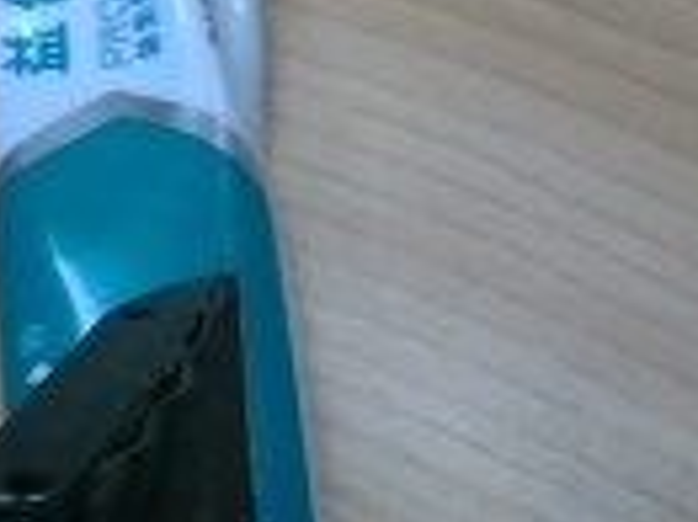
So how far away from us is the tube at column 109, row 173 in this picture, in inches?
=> The distance from the camera to the tube at column 109, row 173 comes out to 5.7 inches.
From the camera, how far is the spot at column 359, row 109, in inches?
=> The distance from the camera to the spot at column 359, row 109 is 6.6 inches.
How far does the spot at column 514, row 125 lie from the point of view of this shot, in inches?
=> Measured from the camera, the spot at column 514, row 125 is 6.5 inches away.
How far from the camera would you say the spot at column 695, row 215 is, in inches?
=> From the viewpoint of this photo, the spot at column 695, row 215 is 6.2 inches away.
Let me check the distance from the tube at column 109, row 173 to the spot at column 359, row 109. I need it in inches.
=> The straight-line distance between the tube at column 109, row 173 and the spot at column 359, row 109 is 1.6 inches.
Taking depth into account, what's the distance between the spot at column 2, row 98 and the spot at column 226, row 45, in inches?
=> The spot at column 2, row 98 and the spot at column 226, row 45 sit about 1.1 inches from each other.
